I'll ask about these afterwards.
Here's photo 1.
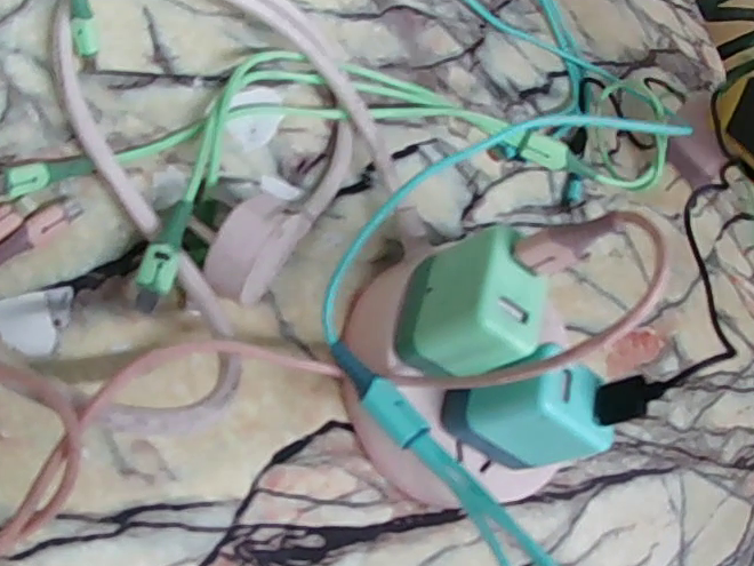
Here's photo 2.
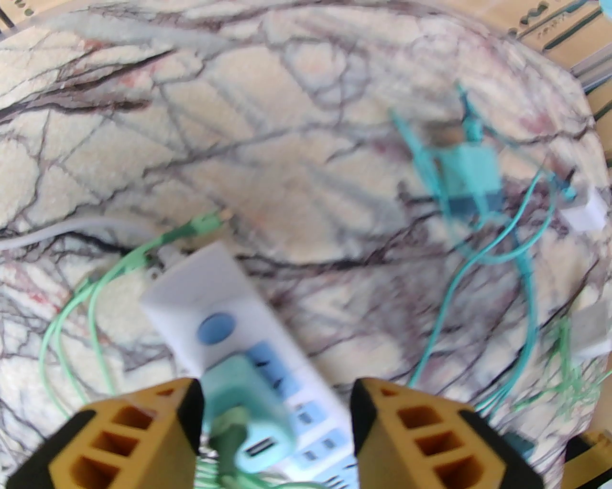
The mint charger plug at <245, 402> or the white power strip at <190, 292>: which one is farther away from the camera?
white power strip

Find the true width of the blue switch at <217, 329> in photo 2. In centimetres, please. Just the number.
1.3

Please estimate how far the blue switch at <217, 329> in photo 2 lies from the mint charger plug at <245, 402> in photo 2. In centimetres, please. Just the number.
4.0

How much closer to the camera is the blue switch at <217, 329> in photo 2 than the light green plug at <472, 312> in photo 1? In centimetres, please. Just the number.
8.0

